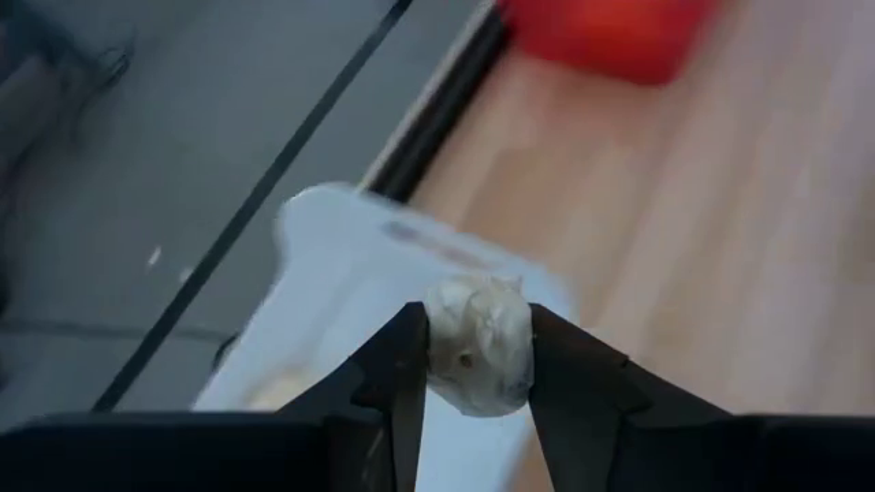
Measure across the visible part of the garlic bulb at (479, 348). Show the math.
Physical span ≈ 3.1 cm
Edges: (476, 273), (482, 415)
Span in the image = √((482 - 476)² + (415 - 273)²) = 142 px
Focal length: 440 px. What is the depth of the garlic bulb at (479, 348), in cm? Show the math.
Distance from the camera = focal length × physical span / span in the image = 440 × 3.1 / 142 = 9.6 cm
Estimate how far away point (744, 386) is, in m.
0.195
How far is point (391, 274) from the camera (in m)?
0.252
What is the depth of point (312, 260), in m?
0.228
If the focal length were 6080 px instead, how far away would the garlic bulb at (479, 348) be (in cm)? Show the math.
Distance from the camera = focal length × physical span / span in the image = 6080 × 3.1 / 142 = 132.7 cm
